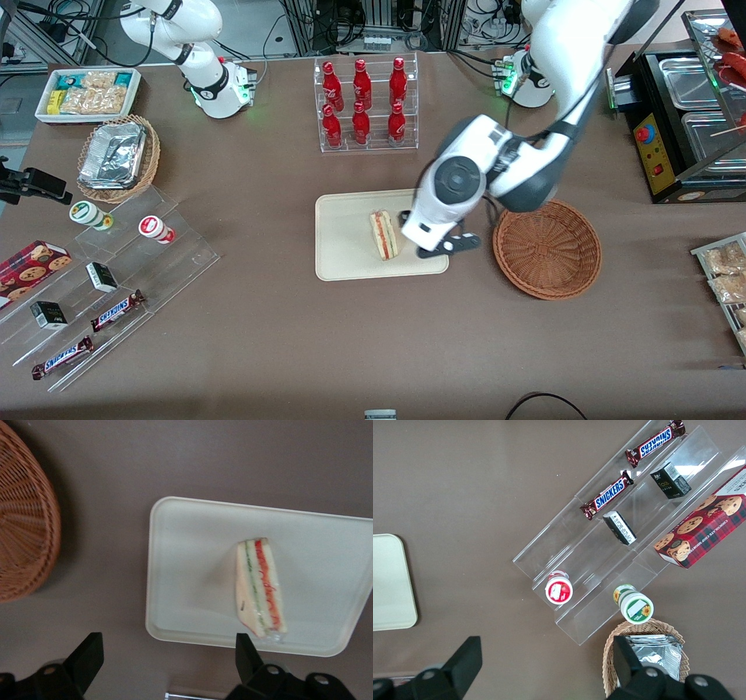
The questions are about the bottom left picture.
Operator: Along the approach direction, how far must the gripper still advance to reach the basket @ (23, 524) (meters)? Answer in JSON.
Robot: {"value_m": 0.211}
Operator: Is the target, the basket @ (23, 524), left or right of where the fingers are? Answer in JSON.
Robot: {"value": "left"}
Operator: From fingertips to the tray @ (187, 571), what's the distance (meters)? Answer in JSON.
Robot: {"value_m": 0.229}
